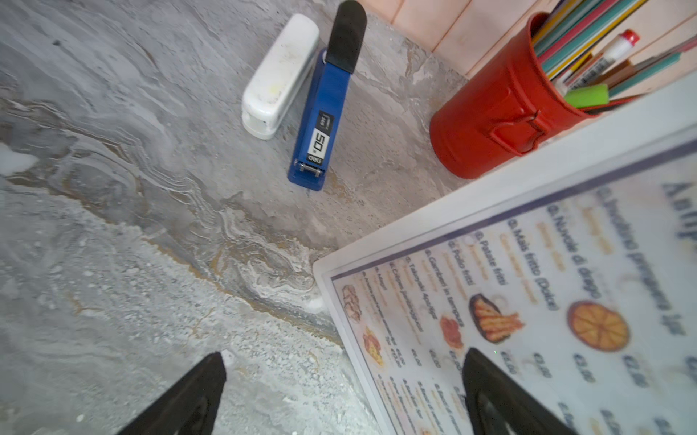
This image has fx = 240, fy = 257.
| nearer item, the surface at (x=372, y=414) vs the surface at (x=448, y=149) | The surface at (x=372, y=414). |
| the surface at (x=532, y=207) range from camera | 9.9 cm. |
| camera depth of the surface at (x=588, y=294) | 9.4 cm. |
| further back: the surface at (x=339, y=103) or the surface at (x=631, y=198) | The surface at (x=339, y=103). |
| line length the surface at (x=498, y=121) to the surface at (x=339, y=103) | 14.1 cm. |
